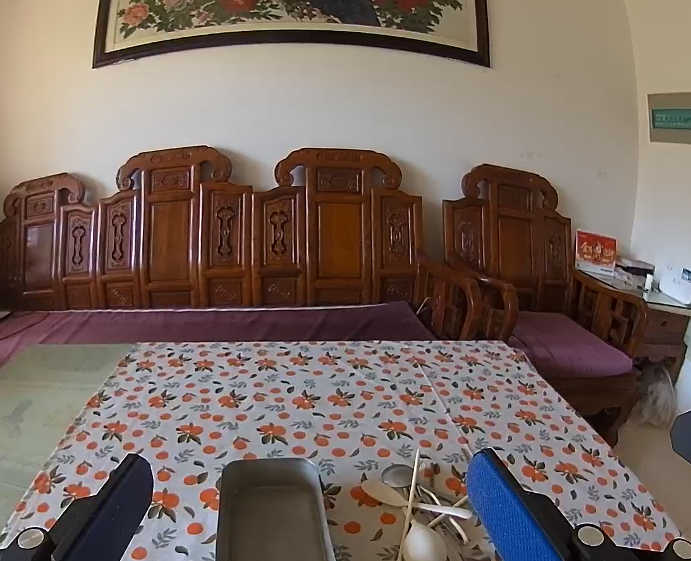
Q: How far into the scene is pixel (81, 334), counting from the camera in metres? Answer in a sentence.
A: From the viewpoint of this photo, pixel (81, 334) is 1.19 metres away.
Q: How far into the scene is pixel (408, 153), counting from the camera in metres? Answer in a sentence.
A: From the viewpoint of this photo, pixel (408, 153) is 1.65 metres away.
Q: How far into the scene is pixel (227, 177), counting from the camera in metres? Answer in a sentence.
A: From the viewpoint of this photo, pixel (227, 177) is 1.55 metres away.
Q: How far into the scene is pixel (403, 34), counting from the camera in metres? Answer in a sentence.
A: From the viewpoint of this photo, pixel (403, 34) is 1.50 metres away.
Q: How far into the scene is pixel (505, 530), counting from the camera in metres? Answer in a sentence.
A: From the viewpoint of this photo, pixel (505, 530) is 0.08 metres away.
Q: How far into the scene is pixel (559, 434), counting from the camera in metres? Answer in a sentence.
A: From the viewpoint of this photo, pixel (559, 434) is 0.61 metres away.
